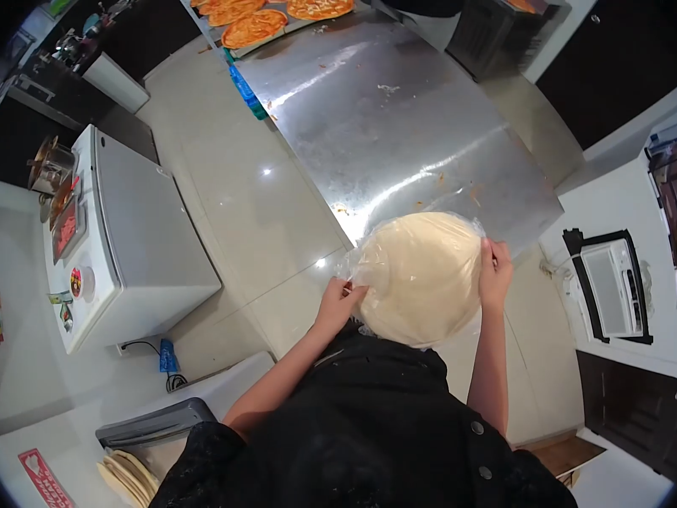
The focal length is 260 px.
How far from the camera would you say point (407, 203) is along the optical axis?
1.874ft

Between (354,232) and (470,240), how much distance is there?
258mm

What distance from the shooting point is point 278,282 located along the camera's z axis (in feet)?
4.548

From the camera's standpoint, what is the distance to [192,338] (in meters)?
1.347

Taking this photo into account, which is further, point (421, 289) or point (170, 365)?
point (170, 365)

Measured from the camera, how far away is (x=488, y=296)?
14.08 inches

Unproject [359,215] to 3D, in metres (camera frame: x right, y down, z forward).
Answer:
(0.047, -0.086, 0.576)

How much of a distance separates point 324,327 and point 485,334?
10.28 inches

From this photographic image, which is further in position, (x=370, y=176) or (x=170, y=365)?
(x=170, y=365)

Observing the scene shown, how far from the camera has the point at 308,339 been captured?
1.261 ft

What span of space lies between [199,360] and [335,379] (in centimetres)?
137.4

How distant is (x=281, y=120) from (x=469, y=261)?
575 mm

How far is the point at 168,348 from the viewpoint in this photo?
1332 mm

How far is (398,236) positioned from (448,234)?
84 mm

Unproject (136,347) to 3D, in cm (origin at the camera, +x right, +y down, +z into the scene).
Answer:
(-121.5, 53.9, 112.4)

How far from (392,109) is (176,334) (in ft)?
5.387

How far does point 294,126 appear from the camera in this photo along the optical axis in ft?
2.026

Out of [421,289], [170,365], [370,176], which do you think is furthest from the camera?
[170,365]

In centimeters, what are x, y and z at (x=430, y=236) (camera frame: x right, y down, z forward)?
(14.9, -3.0, 40.2)

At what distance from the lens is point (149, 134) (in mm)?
1411

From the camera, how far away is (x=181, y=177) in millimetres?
1474

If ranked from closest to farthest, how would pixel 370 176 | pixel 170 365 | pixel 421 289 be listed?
pixel 421 289, pixel 370 176, pixel 170 365
